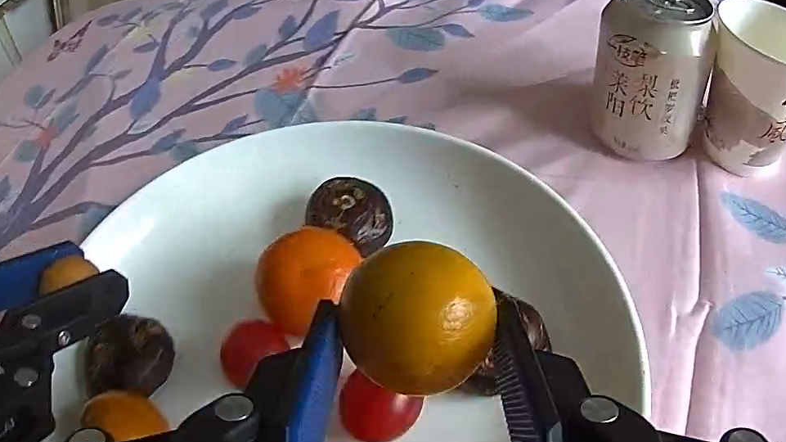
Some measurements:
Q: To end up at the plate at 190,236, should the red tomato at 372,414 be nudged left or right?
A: Left.
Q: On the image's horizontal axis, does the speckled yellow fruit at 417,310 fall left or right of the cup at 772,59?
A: Left.
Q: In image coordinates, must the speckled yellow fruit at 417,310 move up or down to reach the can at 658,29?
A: Up.
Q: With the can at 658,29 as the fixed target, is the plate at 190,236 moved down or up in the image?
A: Up.
